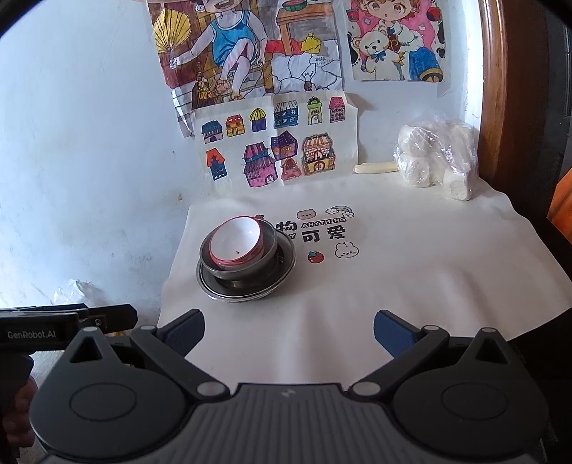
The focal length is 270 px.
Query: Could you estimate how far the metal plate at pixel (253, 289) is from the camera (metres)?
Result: It's roughly 0.382 metres from the lens.
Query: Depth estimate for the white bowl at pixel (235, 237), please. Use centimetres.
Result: Estimated at 41.0 centimetres.
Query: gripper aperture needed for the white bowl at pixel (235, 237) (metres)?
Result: 0.089 metres
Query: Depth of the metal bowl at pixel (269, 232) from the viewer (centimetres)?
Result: 40.8 centimetres.
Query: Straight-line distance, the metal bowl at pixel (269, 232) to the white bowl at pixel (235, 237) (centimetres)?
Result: Best guess: 5.4 centimetres.
